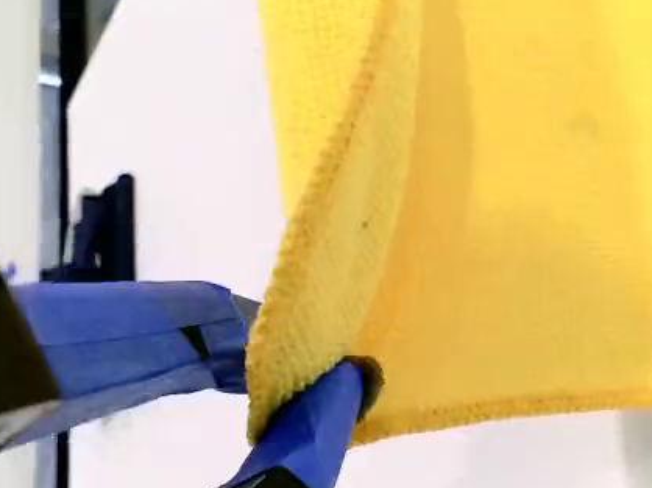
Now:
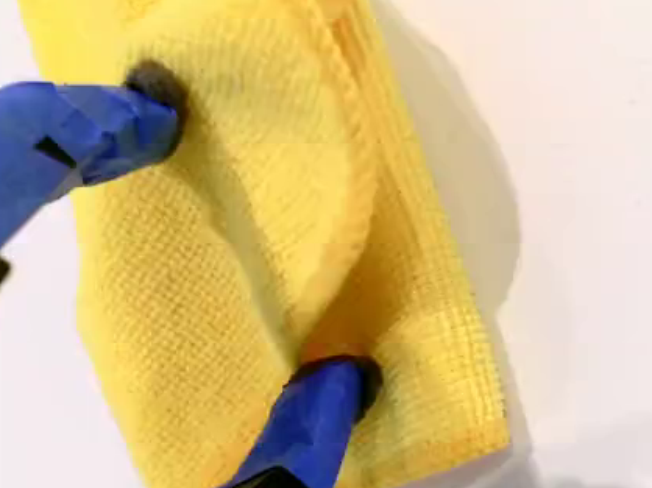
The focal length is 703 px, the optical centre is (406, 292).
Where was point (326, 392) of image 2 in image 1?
on the gripper
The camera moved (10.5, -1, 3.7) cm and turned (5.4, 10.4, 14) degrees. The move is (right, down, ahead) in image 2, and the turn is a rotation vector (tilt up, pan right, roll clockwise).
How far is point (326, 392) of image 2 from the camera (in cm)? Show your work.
Same point in image 1: it moves with the camera, so can't triangulate
Depth ≈ 12.4 cm
